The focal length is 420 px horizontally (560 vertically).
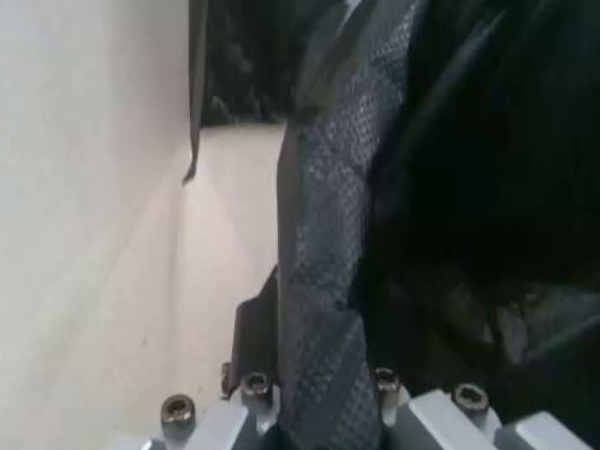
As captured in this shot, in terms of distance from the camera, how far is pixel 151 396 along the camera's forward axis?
46.8cm

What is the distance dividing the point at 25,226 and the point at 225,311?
0.713 ft

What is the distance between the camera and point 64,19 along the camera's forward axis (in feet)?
1.081

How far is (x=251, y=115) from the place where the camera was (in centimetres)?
42.6

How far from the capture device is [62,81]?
1.118 feet

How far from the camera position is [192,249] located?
1.444ft

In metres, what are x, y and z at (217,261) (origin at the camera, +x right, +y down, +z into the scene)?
(-0.093, 0.031, 0.457)

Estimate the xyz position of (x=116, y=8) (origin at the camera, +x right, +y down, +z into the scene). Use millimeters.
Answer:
(-156, -137, 344)

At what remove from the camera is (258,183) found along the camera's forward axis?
0.454 metres

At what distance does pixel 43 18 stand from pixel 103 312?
21.5cm

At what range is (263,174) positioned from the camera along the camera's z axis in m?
0.453

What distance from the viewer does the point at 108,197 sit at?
384mm

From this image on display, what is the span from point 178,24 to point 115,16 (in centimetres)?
5.3

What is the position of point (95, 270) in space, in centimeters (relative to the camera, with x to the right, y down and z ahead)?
(-20.6, 3.4, 39.9)

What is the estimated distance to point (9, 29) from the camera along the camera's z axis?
0.314m

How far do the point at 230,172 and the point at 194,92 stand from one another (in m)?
0.075

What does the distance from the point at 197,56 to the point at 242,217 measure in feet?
0.455

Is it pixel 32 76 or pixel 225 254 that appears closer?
pixel 32 76

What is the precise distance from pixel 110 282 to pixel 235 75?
0.202 meters
